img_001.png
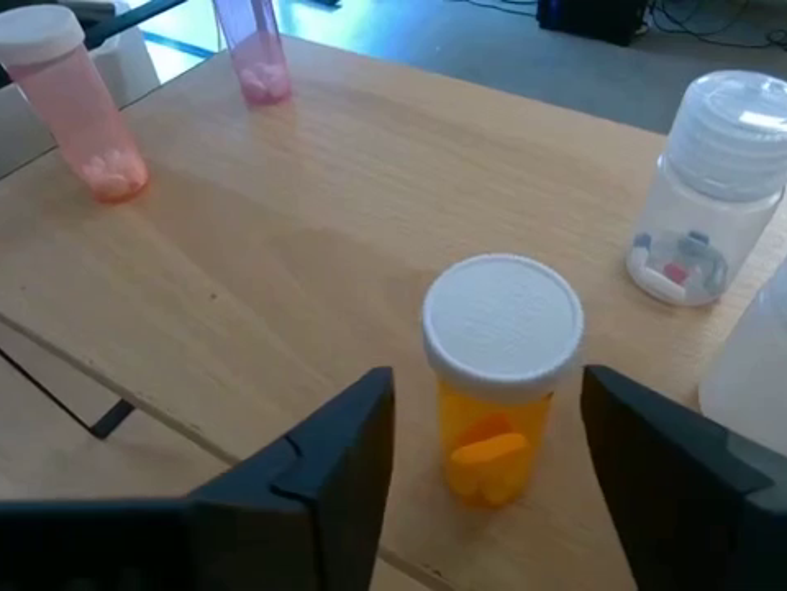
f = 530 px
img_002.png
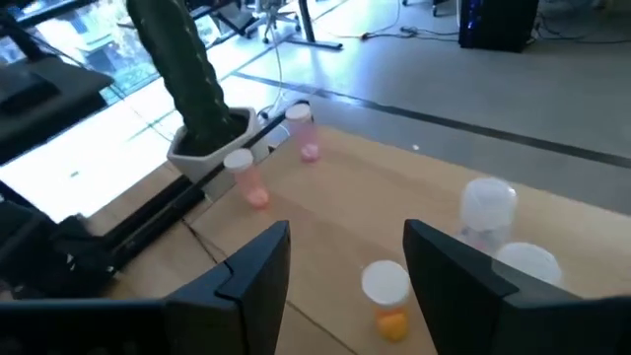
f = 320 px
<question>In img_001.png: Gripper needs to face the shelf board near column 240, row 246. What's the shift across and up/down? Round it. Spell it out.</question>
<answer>left: three inches / up: zero inches</answer>
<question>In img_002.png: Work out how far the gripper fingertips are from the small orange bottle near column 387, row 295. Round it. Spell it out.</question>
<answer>three inches</answer>
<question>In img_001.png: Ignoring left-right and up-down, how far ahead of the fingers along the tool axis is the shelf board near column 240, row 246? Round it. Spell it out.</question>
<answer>three inches</answer>
